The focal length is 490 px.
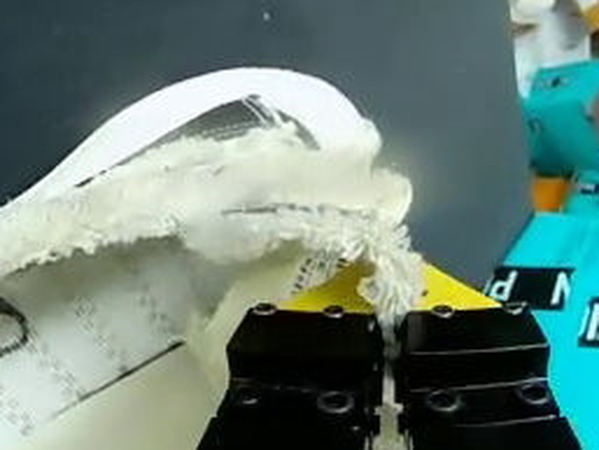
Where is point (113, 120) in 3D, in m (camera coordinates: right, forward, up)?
(-0.072, 0.175, 0.035)

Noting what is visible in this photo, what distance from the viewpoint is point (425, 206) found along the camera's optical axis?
1.100 ft

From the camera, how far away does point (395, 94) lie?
0.293 meters

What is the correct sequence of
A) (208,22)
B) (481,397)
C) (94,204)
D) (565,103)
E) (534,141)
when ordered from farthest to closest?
(534,141)
(565,103)
(208,22)
(94,204)
(481,397)

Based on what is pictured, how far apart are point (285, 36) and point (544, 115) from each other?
151.4 cm

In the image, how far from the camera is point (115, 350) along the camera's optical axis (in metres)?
0.163

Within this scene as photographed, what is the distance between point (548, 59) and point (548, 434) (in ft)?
6.495

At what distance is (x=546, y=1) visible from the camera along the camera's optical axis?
1465 millimetres

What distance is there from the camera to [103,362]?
0.528ft

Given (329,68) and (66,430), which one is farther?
(329,68)

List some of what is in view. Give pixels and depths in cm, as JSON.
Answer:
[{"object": "shoe", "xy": [87, 301], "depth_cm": 15.4}]

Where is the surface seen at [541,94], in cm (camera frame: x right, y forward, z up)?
(83.7, 151.0, 42.7)

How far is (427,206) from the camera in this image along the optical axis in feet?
1.106

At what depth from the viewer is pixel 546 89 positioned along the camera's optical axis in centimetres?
150.9

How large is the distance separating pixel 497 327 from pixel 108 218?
0.097 metres

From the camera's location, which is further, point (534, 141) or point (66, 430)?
point (534, 141)

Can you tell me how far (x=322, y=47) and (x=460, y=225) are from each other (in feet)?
0.644

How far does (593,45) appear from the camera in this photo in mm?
1748
